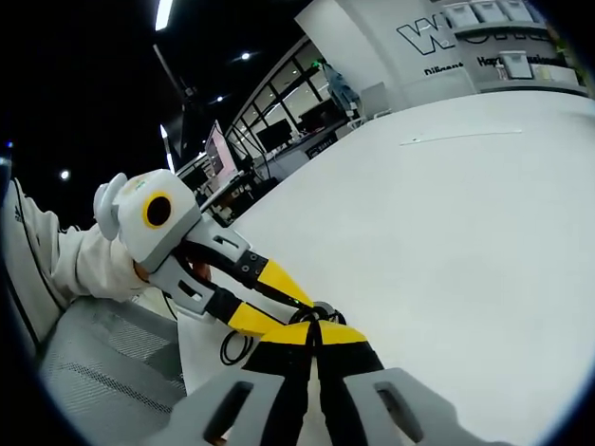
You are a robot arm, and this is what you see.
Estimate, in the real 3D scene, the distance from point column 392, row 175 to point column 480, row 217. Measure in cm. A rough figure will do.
about 18 cm
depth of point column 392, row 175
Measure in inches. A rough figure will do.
about 11 in
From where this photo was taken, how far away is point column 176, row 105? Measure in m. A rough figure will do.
about 0.52 m
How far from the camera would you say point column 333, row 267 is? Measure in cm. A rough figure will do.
about 20 cm
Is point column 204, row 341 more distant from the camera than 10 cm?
yes
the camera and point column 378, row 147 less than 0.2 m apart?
no
